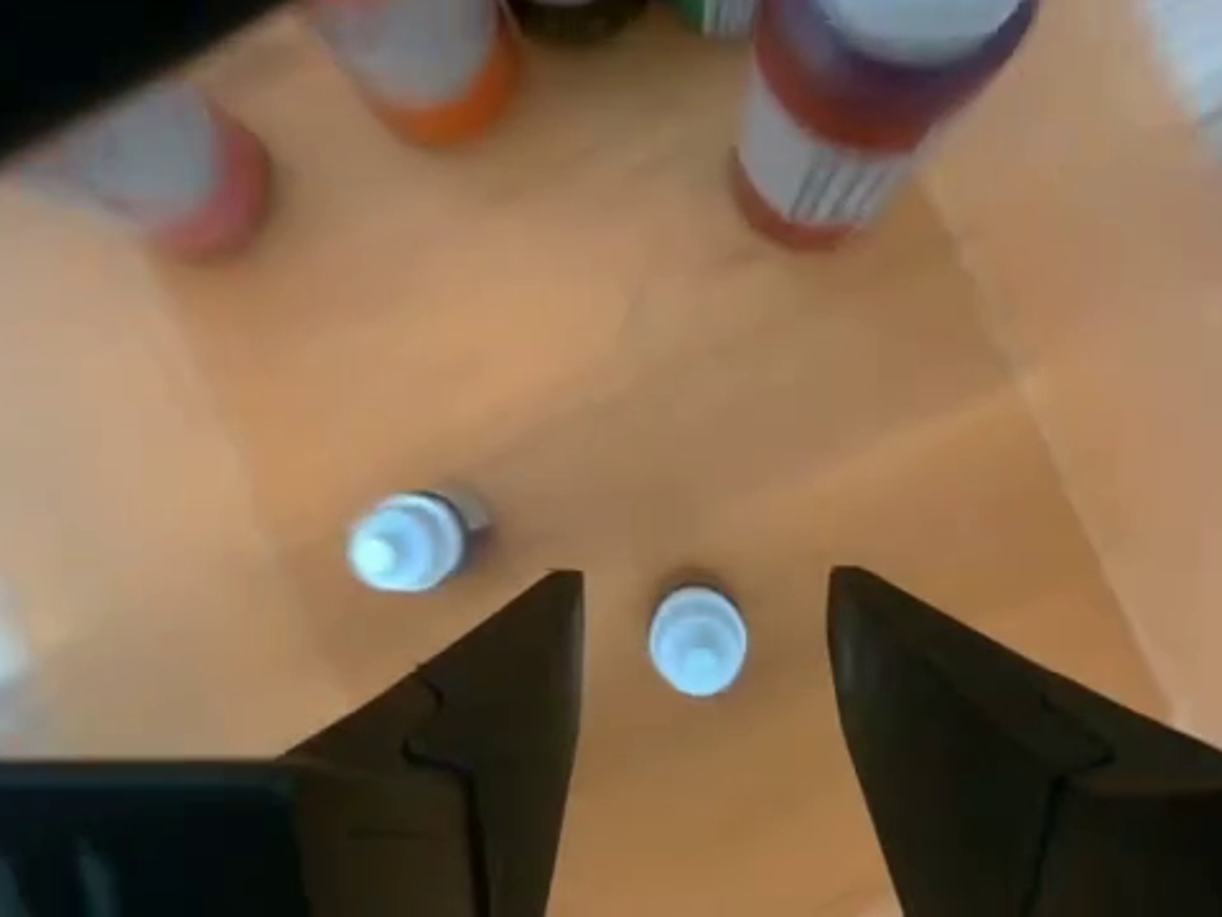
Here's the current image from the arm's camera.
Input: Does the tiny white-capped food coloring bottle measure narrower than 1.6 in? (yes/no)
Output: Yes.
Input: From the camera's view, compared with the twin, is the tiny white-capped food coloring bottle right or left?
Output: Right.
